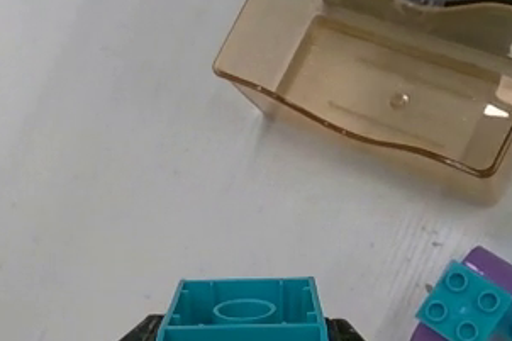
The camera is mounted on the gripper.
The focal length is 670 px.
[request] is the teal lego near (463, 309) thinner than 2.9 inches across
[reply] Yes.
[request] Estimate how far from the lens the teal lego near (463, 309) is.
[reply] About 29 centimetres.
